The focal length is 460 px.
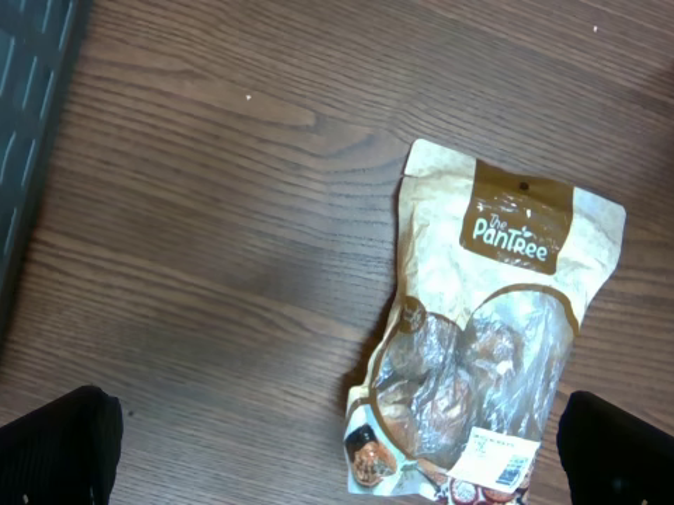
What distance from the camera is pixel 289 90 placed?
29.1 centimetres

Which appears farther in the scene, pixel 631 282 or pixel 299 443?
pixel 631 282

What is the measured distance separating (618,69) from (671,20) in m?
0.052

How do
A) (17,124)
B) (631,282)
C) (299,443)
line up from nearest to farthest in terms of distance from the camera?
(17,124) → (299,443) → (631,282)

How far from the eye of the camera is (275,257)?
29.5cm

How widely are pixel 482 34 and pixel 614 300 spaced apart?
0.679ft

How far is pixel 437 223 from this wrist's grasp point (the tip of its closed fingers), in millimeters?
206

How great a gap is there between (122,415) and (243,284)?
0.115 metres

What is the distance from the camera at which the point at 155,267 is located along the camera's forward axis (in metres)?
0.286

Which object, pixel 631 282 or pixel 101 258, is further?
pixel 631 282

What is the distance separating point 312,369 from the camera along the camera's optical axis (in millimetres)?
302

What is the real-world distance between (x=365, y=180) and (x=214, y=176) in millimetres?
97

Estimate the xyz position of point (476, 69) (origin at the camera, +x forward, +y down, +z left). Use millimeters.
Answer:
(304, -122, -93)

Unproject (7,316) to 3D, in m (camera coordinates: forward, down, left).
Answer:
(0.276, 0.040, 0.204)

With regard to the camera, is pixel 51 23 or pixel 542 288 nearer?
pixel 51 23

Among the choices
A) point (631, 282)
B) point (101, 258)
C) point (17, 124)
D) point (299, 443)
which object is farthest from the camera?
point (631, 282)

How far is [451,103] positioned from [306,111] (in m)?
0.096

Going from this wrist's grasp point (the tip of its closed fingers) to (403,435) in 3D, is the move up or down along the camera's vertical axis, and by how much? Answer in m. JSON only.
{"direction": "down", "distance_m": 0.078}

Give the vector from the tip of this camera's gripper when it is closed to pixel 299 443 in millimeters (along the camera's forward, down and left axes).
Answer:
(209, 94, 22)

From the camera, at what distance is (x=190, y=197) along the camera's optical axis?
0.941 ft

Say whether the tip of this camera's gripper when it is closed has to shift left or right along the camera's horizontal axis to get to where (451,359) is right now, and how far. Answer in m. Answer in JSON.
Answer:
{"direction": "right", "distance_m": 0.072}

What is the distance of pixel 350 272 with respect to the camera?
0.989 feet

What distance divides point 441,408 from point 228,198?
18.6 centimetres

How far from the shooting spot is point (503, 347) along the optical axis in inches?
11.23

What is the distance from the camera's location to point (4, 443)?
0.067 m

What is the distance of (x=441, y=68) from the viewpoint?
30.1 cm

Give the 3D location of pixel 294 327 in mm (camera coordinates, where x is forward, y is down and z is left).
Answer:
(299, 49, 28)
